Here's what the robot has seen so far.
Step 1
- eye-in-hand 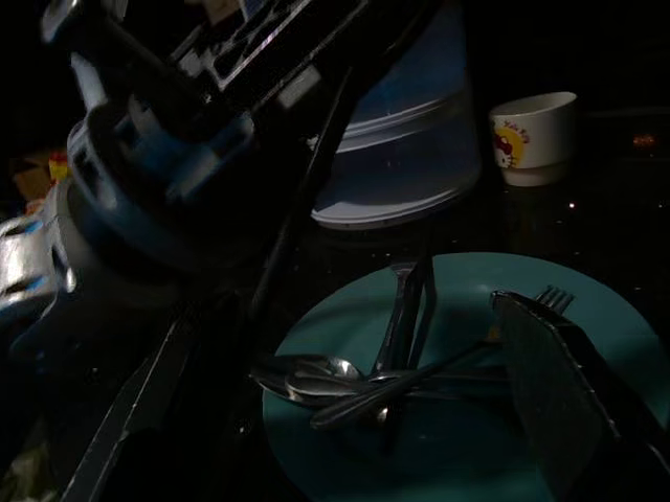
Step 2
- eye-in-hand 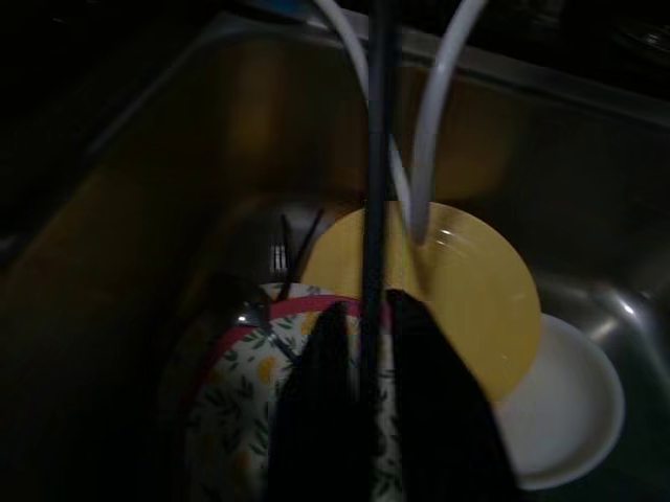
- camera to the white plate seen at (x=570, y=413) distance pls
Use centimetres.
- About 31.5 centimeters
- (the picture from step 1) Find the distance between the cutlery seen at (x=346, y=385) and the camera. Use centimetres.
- About 25.0 centimeters
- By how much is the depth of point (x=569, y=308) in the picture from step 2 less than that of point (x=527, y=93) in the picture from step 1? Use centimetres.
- 8.5 centimeters
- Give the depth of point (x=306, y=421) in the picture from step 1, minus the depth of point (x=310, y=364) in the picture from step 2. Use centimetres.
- 16.1 centimeters
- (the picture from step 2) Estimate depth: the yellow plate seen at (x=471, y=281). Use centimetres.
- About 37.6 centimeters
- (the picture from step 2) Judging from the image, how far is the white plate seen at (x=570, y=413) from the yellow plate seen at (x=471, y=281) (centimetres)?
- About 12.6 centimeters
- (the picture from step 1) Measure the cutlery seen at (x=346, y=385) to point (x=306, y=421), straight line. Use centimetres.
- About 3.1 centimeters
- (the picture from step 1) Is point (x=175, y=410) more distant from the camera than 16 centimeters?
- No
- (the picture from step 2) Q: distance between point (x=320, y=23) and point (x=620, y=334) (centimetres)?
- About 40.2 centimeters
